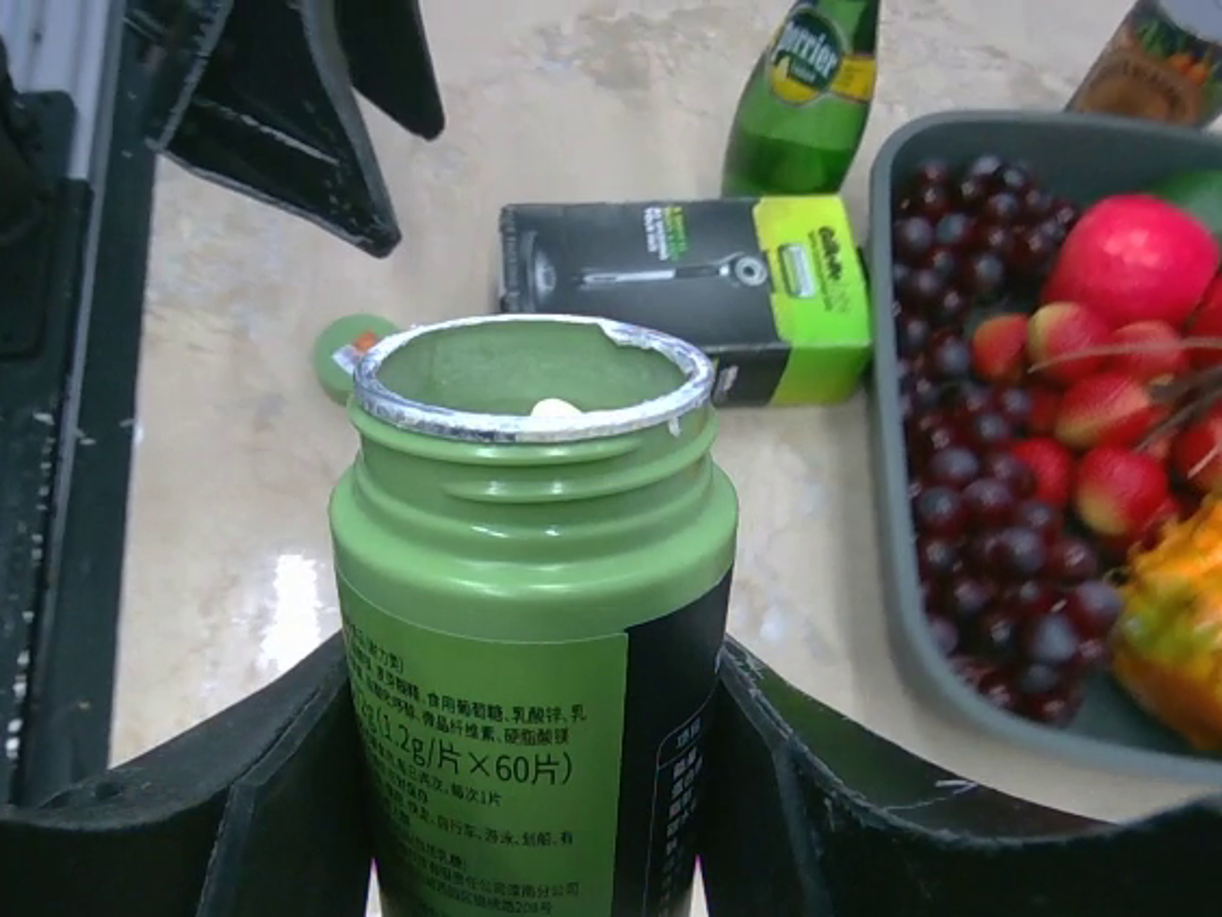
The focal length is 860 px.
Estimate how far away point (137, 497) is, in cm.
43.1
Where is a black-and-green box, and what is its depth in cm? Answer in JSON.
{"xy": [757, 280], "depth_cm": 42.6}
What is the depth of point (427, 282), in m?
0.486
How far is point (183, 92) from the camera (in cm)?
24.2
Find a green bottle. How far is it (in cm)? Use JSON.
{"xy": [804, 98], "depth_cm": 40.6}
